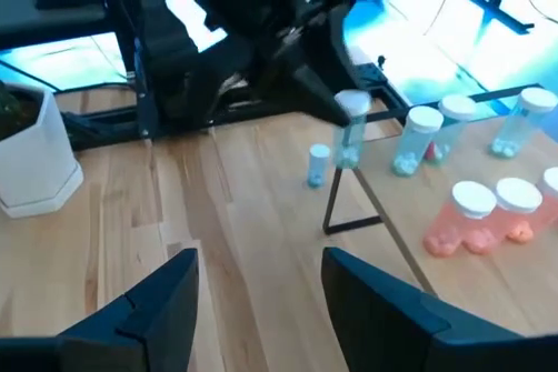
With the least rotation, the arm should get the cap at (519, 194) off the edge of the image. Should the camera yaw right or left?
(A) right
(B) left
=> (B)
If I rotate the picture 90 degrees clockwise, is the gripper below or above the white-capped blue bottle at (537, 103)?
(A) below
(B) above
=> (B)
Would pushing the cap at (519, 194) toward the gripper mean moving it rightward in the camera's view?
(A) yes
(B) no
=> (B)
